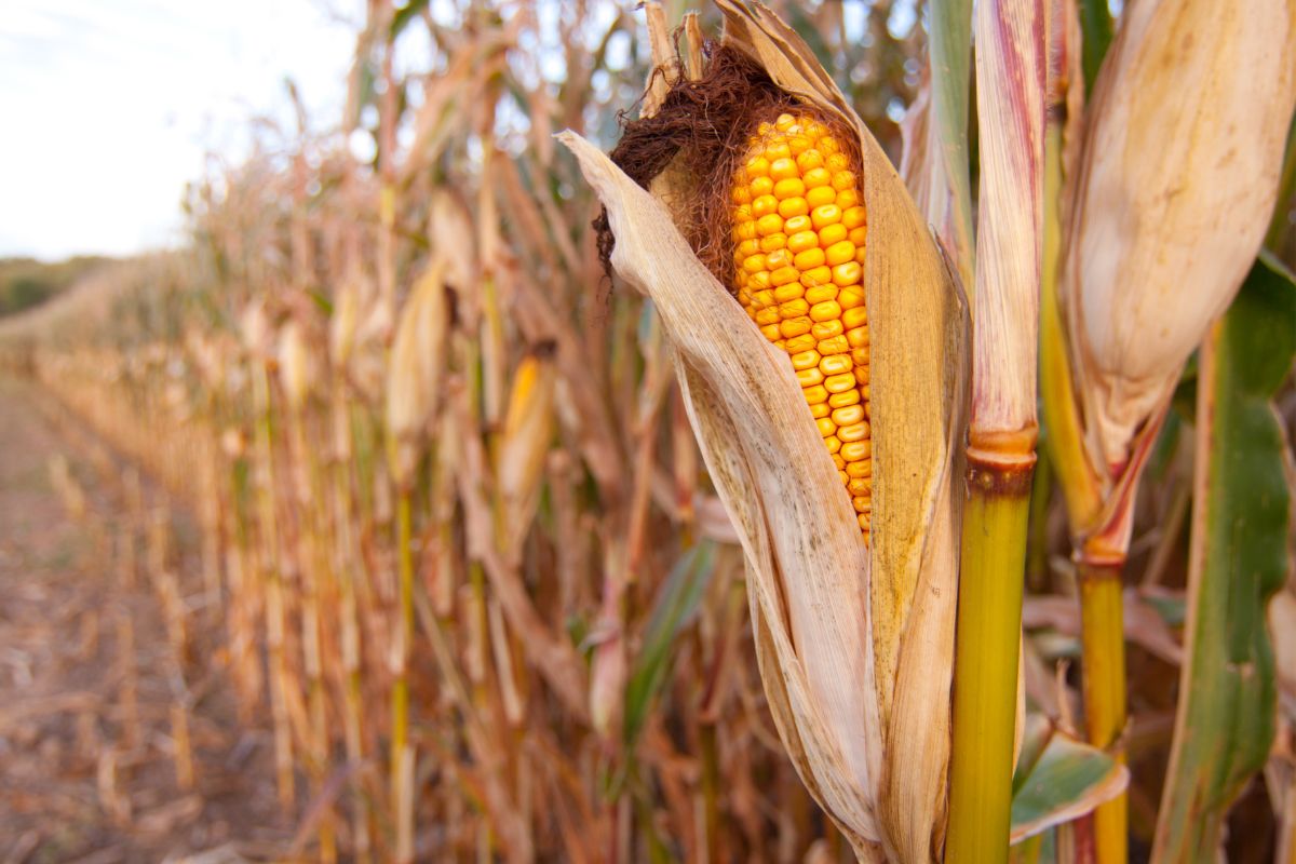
From the lens, the yellow stalk near 272,584 is about 143.3 centimetres away.
A string stretched from the yellow stalk near 272,584 to the corn husk near 415,372 would measure 72.3 centimetres.
Straight-line distance, the corn plant leaf near 663,635 to the spot at 832,362: 40.3 centimetres.
The real-world distance between the spot at 1128,321 and the spot at 1244,125 is approximately 10.2 centimetres.
Comparing the corn husk near 415,372 and the corn plant leaf near 663,635, the more distant object is the corn husk.
The distance from the camera to the spot at 832,362 is 39.6 centimetres.
The distance from the camera to the spot at 828,618 is 39.4 centimetres.
The camera depth at the spot at 1244,125 is 42.4 centimetres.
